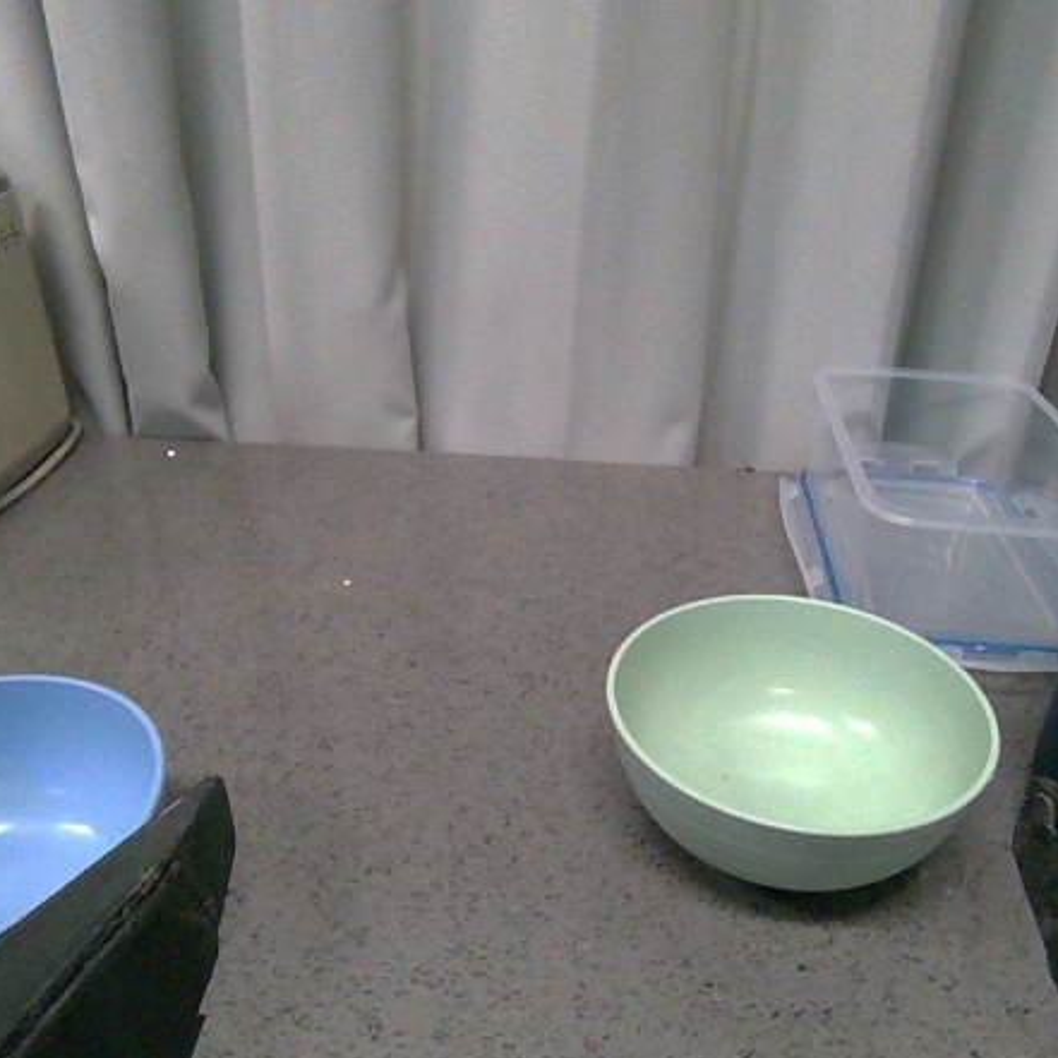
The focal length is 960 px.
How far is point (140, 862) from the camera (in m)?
0.083
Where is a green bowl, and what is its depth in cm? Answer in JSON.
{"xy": [804, 744], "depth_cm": 39.4}
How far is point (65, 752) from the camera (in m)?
0.358
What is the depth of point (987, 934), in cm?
32.2
